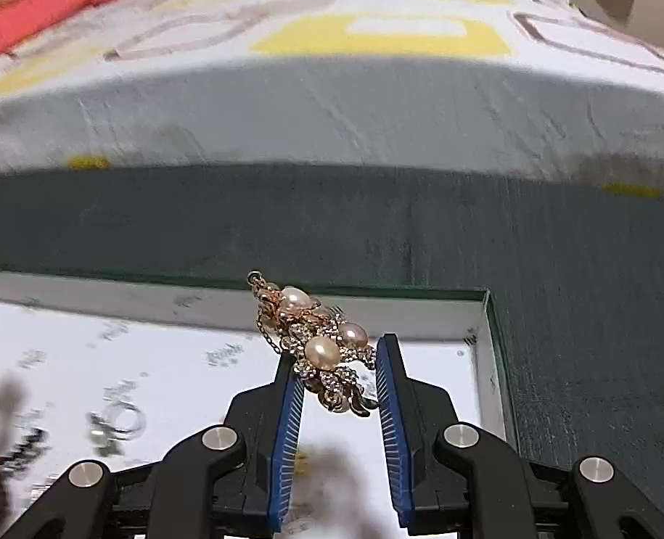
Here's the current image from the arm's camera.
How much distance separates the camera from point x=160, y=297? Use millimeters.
223 mm
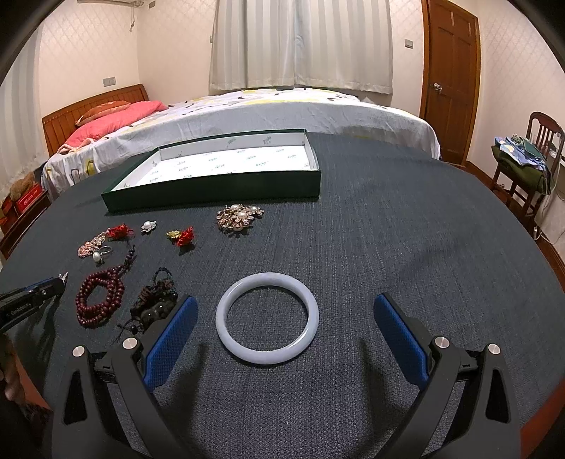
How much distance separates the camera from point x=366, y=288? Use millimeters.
154 mm
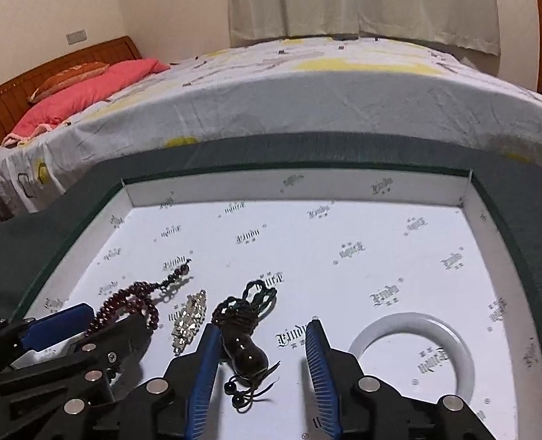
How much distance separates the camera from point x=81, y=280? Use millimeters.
206 mm
